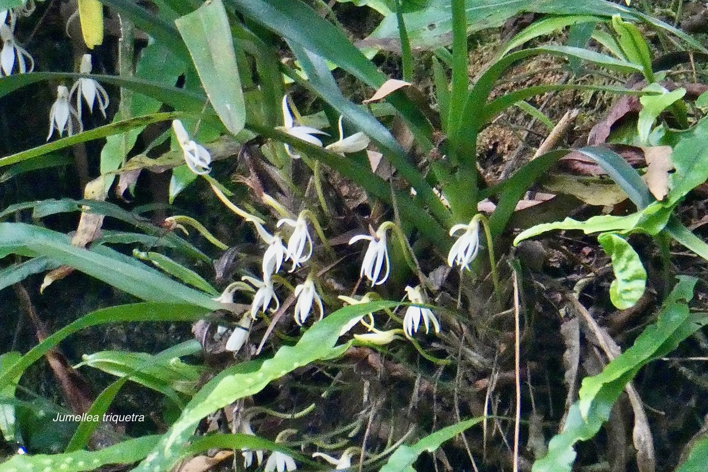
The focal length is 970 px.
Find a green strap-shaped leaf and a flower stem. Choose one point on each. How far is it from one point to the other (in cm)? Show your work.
Green strap-shaped leaf: pixel (252, 382), depth ~ 41.1 cm
Flower stem: pixel (490, 253), depth ~ 45.1 cm
Gap in the image plane ~ 12.0 cm
Depth gap = 45.1 - 41.1 = 4.0 cm
Distance = sqrt(gap in the image plane**2 + depth gap**2) = sqrt(12.0**2 + 4.0**2) = 12.6 cm
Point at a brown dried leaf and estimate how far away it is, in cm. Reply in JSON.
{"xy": [82, 229], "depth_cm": 52.4}
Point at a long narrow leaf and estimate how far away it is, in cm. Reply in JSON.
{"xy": [621, 174], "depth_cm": 41.4}
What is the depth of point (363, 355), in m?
0.489
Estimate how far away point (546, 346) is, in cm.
48.8
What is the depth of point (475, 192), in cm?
46.6
